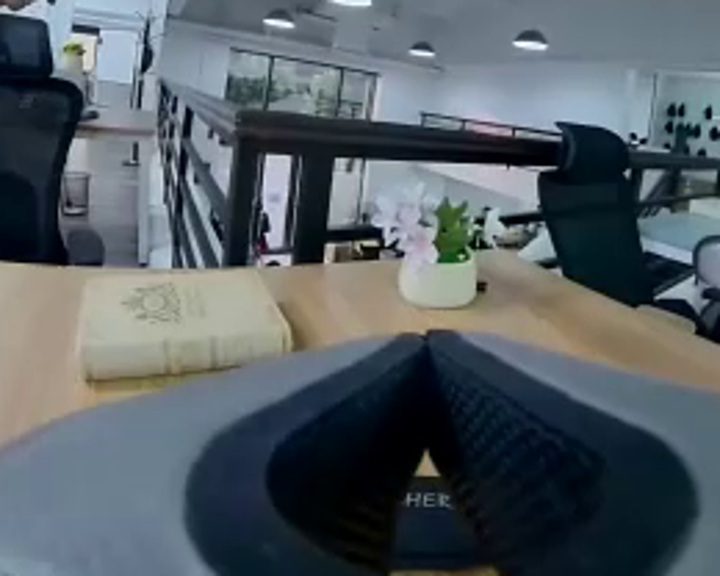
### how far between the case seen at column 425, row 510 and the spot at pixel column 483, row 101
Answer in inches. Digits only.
252.6

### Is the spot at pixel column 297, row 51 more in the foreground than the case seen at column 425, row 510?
No

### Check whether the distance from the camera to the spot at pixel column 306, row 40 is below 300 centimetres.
No

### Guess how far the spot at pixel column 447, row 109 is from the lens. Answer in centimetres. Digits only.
597.1

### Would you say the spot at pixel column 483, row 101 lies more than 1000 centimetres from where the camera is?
No

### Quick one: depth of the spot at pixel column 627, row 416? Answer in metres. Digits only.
0.068

